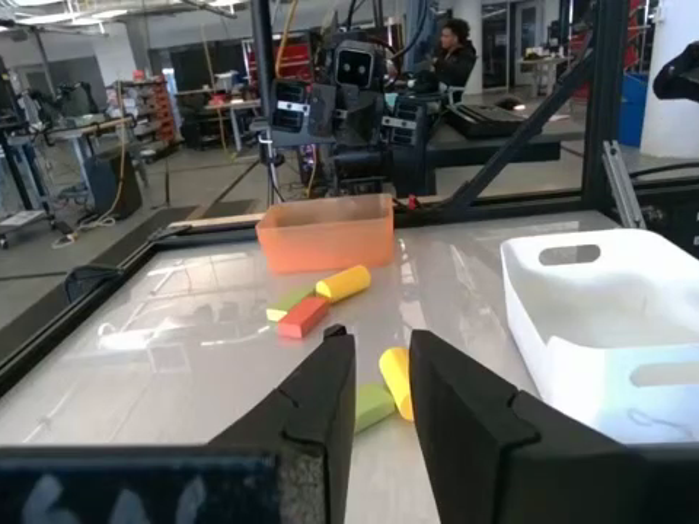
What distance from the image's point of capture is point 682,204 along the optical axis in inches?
25.16

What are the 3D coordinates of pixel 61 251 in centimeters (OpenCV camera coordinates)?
(-179.4, -6.7, 288.7)

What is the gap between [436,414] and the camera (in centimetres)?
8.2

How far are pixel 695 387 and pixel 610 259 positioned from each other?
0.178 metres

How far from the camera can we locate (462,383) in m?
0.077

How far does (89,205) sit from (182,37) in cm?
168.5

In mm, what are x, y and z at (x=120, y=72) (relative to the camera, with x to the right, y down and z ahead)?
(-1999, -1653, 4054)

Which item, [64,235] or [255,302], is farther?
[64,235]

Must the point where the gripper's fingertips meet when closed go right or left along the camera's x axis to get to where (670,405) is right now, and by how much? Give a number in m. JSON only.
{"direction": "right", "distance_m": 0.188}

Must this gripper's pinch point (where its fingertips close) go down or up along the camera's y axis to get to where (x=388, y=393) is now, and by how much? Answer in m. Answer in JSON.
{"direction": "down", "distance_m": 0.075}

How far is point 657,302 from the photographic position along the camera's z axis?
400mm

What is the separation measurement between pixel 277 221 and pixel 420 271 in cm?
21.5

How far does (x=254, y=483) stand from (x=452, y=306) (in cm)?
41.3

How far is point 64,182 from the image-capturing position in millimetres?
3786

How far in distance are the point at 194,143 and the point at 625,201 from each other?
4.219 metres

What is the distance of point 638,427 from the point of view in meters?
0.293

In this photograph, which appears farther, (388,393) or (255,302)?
(255,302)

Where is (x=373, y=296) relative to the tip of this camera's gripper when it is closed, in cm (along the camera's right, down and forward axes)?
(1.6, 1.4, 36.3)

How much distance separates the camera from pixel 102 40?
3.934 metres

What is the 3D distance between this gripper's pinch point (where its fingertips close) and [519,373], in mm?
275

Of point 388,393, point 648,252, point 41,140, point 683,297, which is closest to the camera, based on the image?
point 388,393

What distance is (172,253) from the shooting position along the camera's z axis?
635 mm

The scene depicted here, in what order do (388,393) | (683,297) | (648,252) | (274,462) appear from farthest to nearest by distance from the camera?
(648,252)
(683,297)
(388,393)
(274,462)

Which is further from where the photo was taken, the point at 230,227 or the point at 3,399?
the point at 230,227

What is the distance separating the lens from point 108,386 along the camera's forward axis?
0.393m

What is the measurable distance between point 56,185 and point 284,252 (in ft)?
13.103

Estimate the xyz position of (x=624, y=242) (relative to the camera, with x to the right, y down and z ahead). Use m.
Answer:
(0.254, -0.018, 0.440)
